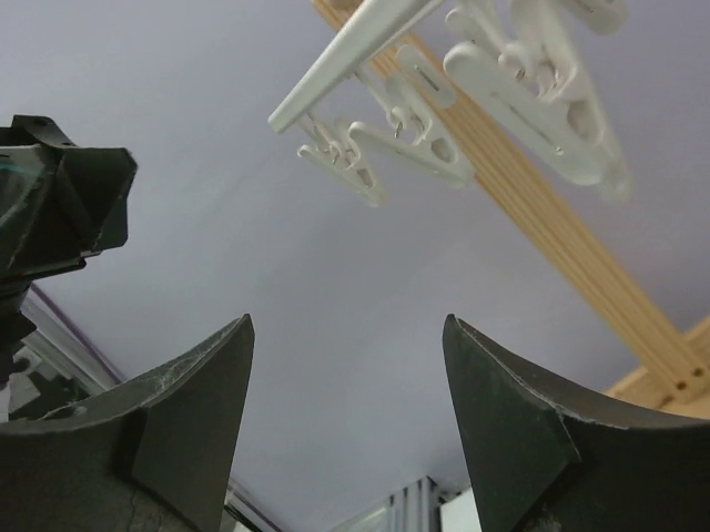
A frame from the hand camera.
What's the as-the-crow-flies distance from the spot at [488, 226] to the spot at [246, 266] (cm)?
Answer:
Straight line: 32.8 centimetres.
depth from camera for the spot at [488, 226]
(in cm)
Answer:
Roughly 54.0 centimetres from the viewpoint.
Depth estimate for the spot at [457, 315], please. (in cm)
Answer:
Roughly 58.8 centimetres.
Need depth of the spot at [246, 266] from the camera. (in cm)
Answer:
Maybe 60.7 centimetres.
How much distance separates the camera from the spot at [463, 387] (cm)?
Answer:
Looks like 12.8 centimetres.
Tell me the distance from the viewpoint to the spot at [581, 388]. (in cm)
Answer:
Looks like 8.7 centimetres.
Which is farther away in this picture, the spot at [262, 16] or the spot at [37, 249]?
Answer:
The spot at [262, 16].
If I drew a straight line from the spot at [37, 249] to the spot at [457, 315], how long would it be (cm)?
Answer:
That's roughly 48.0 centimetres.
